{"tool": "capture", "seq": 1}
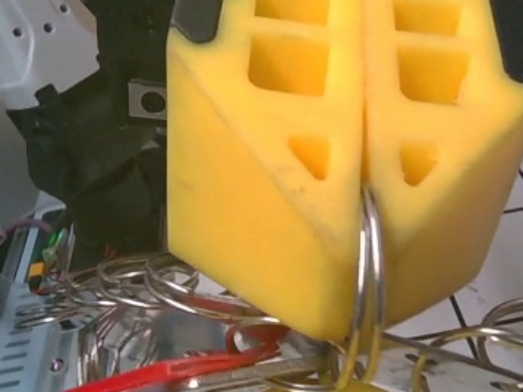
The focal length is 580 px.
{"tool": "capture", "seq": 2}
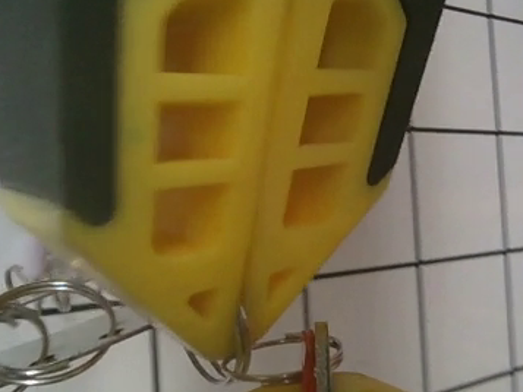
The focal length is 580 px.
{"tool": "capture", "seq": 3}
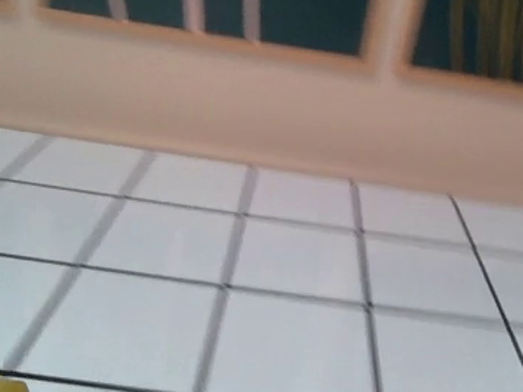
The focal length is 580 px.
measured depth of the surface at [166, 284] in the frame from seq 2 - 0.08 meters
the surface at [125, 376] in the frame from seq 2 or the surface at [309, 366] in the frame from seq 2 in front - the surface at [309, 366] in the frame from seq 2
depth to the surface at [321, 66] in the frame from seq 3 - 0.56 meters
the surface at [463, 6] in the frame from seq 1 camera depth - 0.08 meters
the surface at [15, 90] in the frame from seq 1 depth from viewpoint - 0.37 meters
